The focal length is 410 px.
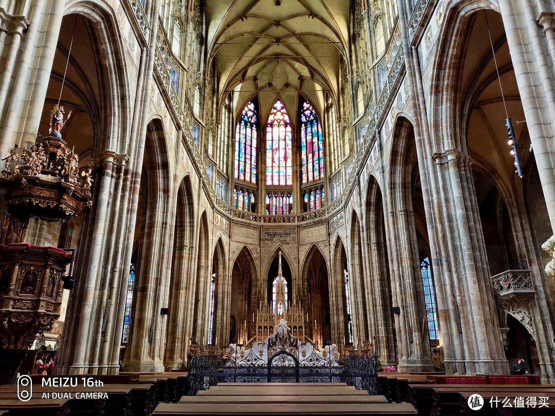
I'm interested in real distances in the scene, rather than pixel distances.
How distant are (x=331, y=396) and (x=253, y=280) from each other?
25136mm

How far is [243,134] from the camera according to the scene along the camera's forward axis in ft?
107

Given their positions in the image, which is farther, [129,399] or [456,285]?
[456,285]

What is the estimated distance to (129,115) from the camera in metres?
11.9

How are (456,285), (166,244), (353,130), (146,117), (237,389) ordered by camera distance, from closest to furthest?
(237,389)
(456,285)
(146,117)
(166,244)
(353,130)

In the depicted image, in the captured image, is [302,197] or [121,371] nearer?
[121,371]

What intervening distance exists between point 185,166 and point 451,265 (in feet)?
40.8

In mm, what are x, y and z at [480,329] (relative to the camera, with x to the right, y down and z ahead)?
(4815, 2879, 9664)

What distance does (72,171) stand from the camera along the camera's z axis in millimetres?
6793

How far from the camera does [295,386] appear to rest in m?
5.98

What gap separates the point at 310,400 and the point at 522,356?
60.7 feet

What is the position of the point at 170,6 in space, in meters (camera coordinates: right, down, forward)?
(-4.57, -8.58, 17.39)

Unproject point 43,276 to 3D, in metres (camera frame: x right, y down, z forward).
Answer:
(-3.56, 1.05, 6.21)

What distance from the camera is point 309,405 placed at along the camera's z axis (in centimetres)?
377

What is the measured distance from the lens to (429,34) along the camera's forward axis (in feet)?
39.6

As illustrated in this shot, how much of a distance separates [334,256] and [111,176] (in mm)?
18629

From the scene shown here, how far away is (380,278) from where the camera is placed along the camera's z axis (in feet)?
62.5

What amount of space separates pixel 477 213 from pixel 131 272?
83.6 ft

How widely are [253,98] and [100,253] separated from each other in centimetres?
2573

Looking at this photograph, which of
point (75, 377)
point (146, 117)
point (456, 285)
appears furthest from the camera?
point (146, 117)

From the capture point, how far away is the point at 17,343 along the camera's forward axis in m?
5.93

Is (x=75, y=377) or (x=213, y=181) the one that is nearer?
(x=75, y=377)

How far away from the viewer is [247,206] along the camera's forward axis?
101 ft
